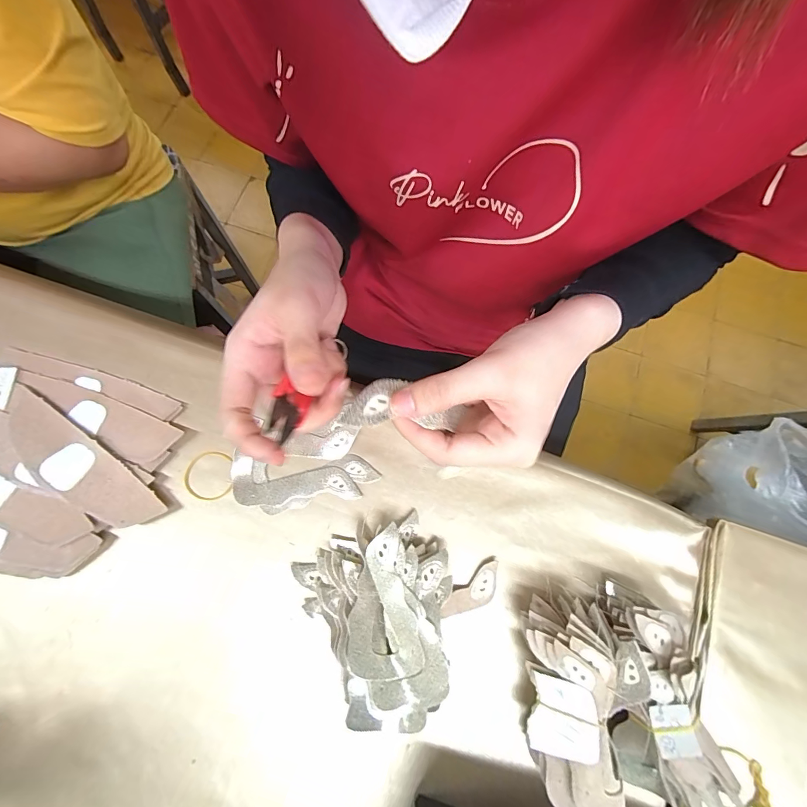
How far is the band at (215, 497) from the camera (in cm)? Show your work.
Opposite edges: (208, 451), (208, 502)
Actual span ≈ 4.9 cm
Span in the image = 502 - 451 = 51 px
Focal length ≈ 390 px
Distance = focal length · actual span / span in the image = 390 · 4.9 / 51 = 37.5 cm
